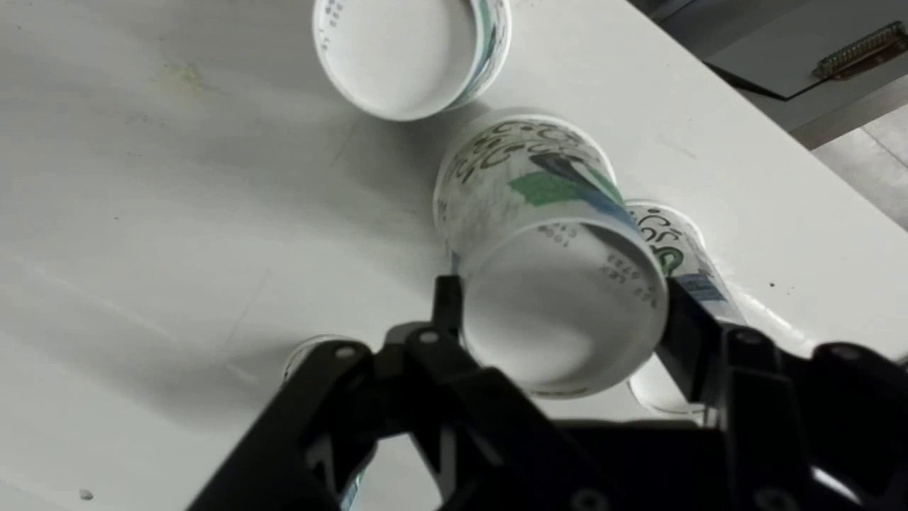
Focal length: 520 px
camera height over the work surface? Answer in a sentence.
The camera is at 309 mm.

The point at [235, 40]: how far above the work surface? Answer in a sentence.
Its height is 0 mm.

